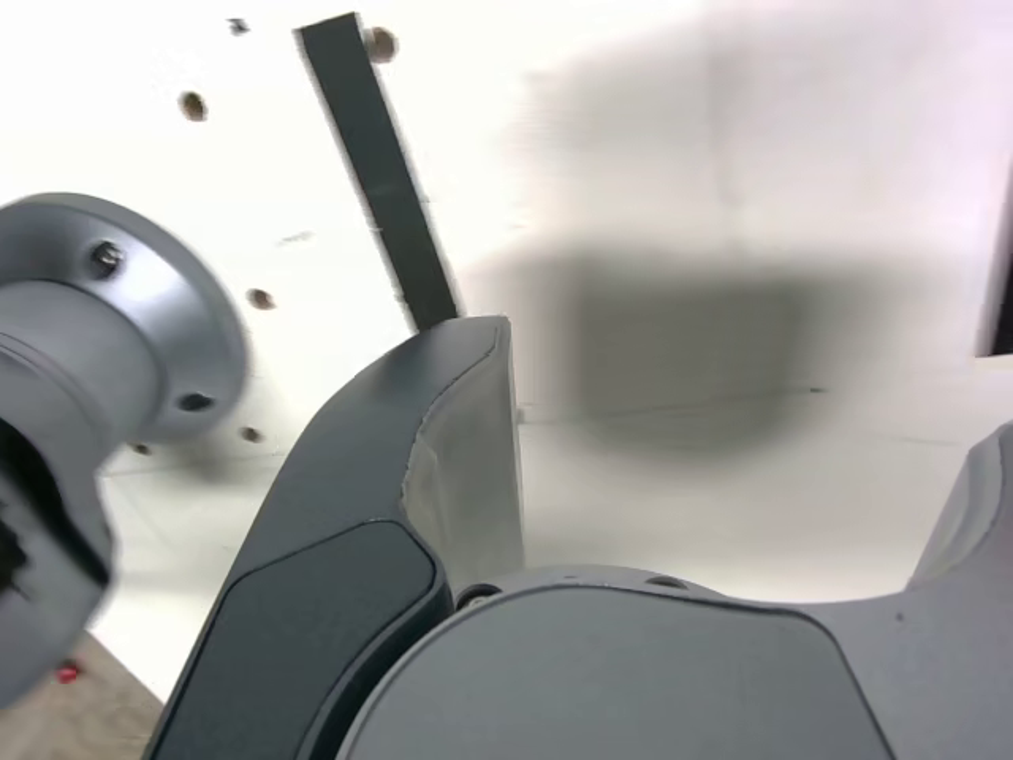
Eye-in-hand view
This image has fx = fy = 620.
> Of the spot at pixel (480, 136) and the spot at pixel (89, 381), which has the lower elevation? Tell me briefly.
The spot at pixel (480, 136) is lower.
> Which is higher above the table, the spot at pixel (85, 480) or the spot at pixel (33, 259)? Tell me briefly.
The spot at pixel (85, 480) is higher.
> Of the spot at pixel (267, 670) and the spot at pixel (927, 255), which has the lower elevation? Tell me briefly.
The spot at pixel (927, 255) is lower.
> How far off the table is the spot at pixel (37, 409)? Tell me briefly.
Its height is 65 millimeters.
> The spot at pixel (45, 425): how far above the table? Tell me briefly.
Its height is 68 millimeters.
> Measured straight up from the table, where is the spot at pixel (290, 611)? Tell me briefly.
It's 153 millimeters up.
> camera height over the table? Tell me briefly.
The camera is at 190 millimeters.
